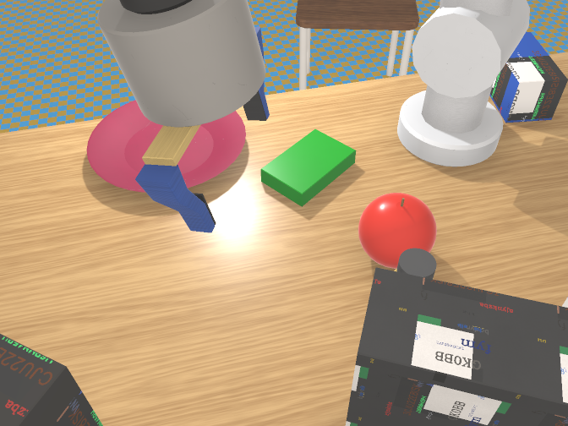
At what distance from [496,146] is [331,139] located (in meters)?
0.214

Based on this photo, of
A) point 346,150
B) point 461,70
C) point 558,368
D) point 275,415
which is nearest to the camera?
point 558,368

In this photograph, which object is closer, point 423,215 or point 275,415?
point 275,415

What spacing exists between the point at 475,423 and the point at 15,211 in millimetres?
567

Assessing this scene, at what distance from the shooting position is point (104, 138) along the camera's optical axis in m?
0.731

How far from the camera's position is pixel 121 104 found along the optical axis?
241.2cm

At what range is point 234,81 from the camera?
1.020 feet

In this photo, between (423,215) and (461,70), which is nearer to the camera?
(423,215)

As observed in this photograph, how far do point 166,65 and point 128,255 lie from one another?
0.361 meters

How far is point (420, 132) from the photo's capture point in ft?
2.288

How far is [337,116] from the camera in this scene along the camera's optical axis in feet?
2.561

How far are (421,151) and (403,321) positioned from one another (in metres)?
0.435

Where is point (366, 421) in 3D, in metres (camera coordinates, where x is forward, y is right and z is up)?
(0.347, 0.052, -0.131)

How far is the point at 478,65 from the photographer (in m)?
0.599

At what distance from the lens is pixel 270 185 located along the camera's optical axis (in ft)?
2.230

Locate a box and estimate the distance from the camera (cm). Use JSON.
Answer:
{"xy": [528, 84], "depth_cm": 71.9}

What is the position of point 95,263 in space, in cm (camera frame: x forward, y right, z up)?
(60.4, -20.6, -5.5)

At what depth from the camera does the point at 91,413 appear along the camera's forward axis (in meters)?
0.343
